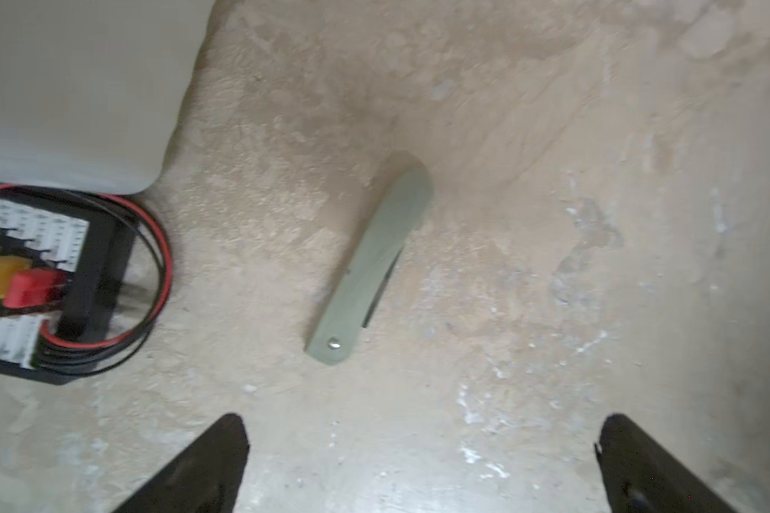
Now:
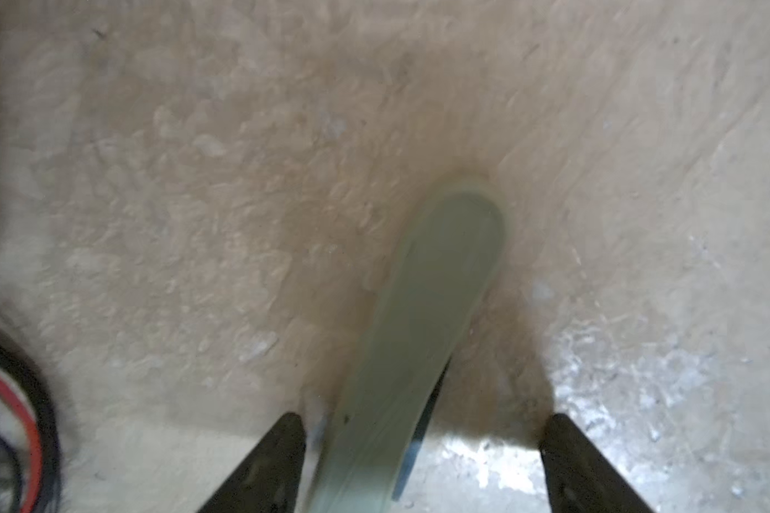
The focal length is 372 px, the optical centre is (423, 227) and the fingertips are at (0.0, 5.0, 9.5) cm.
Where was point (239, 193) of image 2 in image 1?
[308, 161]
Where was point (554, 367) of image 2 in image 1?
[450, 268]
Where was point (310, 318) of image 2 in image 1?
[332, 228]
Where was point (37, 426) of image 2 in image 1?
[161, 269]
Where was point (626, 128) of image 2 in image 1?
[485, 162]
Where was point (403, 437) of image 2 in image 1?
[372, 288]
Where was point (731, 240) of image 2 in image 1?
[526, 217]
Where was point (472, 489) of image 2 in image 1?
[403, 334]
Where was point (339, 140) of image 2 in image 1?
[361, 145]
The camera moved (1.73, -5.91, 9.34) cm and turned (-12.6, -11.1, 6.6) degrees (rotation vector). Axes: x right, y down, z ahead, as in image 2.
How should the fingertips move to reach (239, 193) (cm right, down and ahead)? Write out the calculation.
Match in image 1: (308, 161)
Lens distortion: small
Without the rotation = (308, 161) rotated by (12.6, 11.1, -6.6) degrees = (367, 87)
Parallax in x = 367 - 239 = 128 px
Pixels from centre = 367 - 423 = -56 px
Depth = (focal length * move right - pixels from centre * move ahead) / parallax = (372 * 1.73 - (-56) * 9.34) / 128 = (643.56 - (-523.04)) / 128 = 1166.6 / 128 = 9.1 cm
Right of the camera = (x - centre x) * depth / focal length = (239 - 423) * 9.1 / 372 = -4.5 cm
Down from the camera = (y - centre y) * depth / focal length = (193 - 227) * 9.1 / 372 = -0.8 cm
From the fingertips = (right, down, depth) - fingertips = (-4.5, -0.8, 9.1) - (0.0, 5.0, 9.5) = (-4.5, -5.8, -0.4) cm
Would closing now pinch that exact spot? no
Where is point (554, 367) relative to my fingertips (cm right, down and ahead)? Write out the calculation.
Match in image 1: (450, 268)
Lens distortion: small
Without the rotation = (450, 268) rotated by (12.6, 11.1, -6.6) degrees = (525, 178)
Parallax in y = 178 - 367 = -189 px
Pixels from centre = 178 - 227 = -49 px
Depth = (focal length * move down - pixels from centre * move ahead) / parallax = (372 * (-5.91) - (-49) * 9.34) / (-189) = (-2198.52 - (-457.66)) / (-189) = -1740.86 / (-189) = 9.2 cm
Right of the camera ≈ 3.3 cm
Down from the camera ≈ 3.3 cm
From the fingertips = (right, down, depth) - fingertips = (3.3, 3.3, 9.2) - (0.0, 5.0, 9.5) = (3.3, -1.7, -0.3) cm
Would closing now pinch that exact spot? maybe
